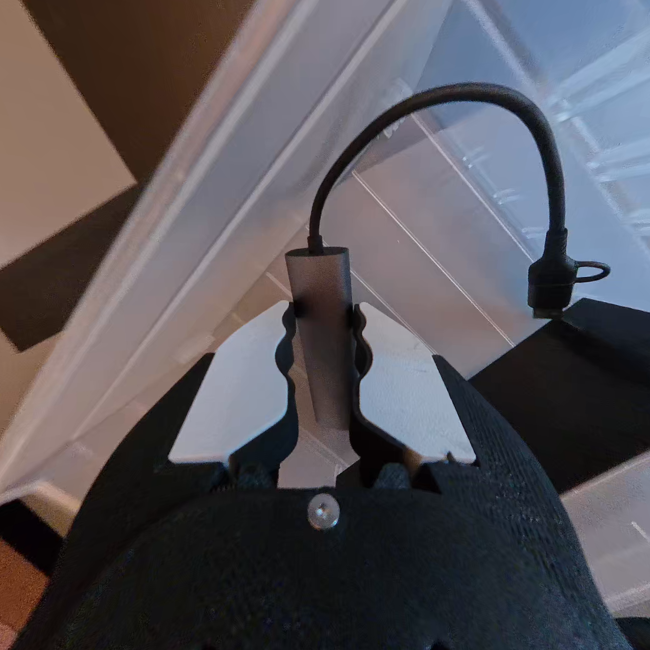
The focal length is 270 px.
Distance (the black divider located at (577, 380), the grey hub located at (322, 337)) - 110 millimetres
closest to lens, point (495, 304) or the grey hub located at (322, 337) - the grey hub located at (322, 337)
the black divider located at (577, 380) camera distance - 114 millimetres
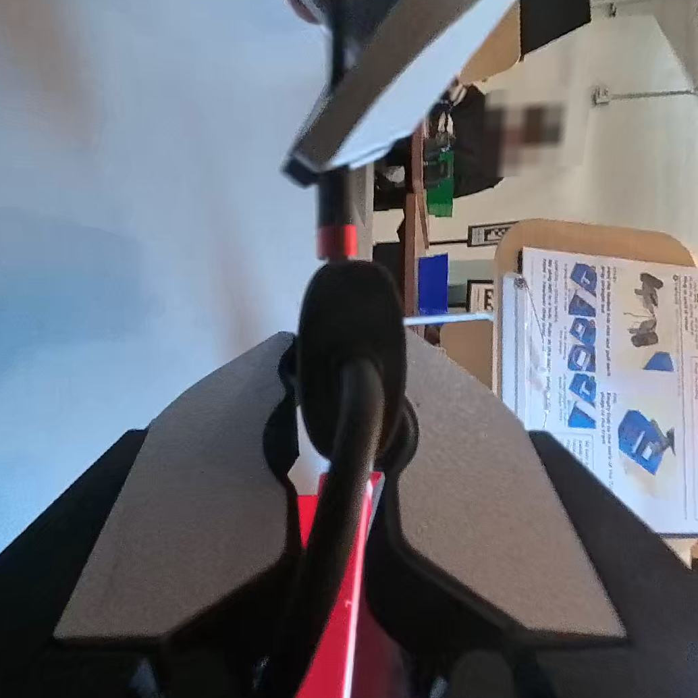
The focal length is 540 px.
Distance (point (556, 25), the hub located at (352, 331)) - 2193 millimetres
closest to lens, point (616, 615) or point (556, 25) - point (616, 615)
the hub located at (352, 331) camera distance - 81 millimetres
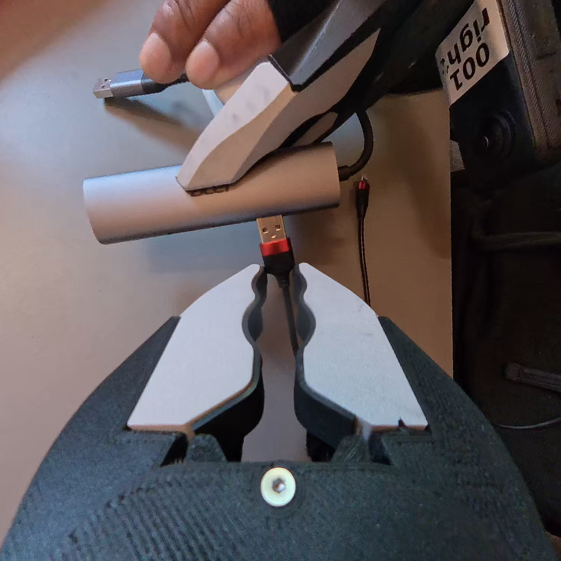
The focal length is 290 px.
Distance (the red-collared USB plug located at (273, 238), the worktop located at (27, 279)) - 129 millimetres
closest to lens, point (5, 168) or the grey hub located at (143, 204) - the grey hub located at (143, 204)
the worktop located at (27, 279) camera distance - 150 millimetres
